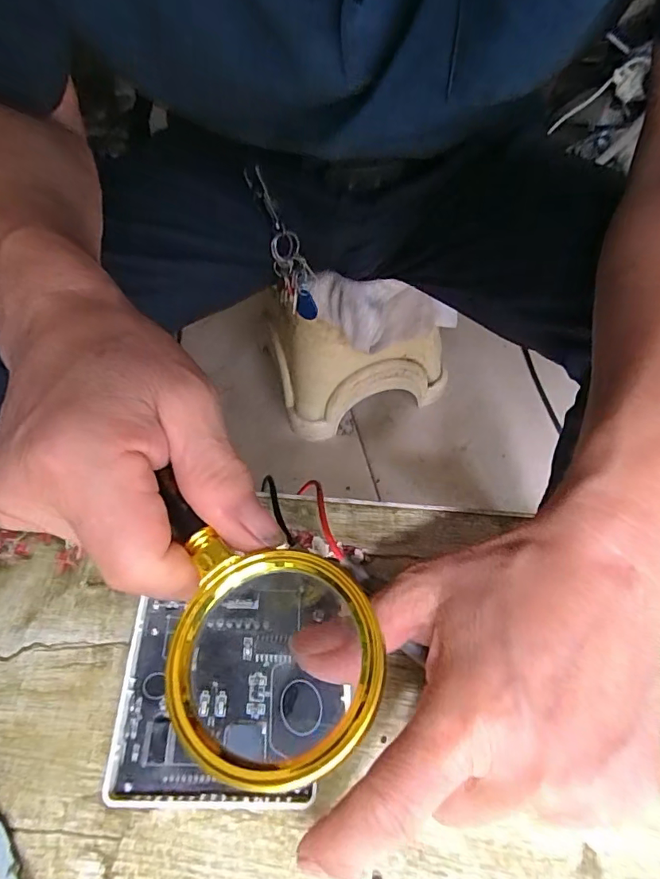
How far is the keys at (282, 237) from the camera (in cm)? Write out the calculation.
Endpoints: (258, 165), (306, 320)
True size ≈ 17.4 cm
Apparent size = √((306 - 258)² + (320 - 165)²) = 162 px
Focal length ≈ 480 px
Depth = focal length × true size / apparent size = 480 × 17.4 / 162 = 51.6 cm
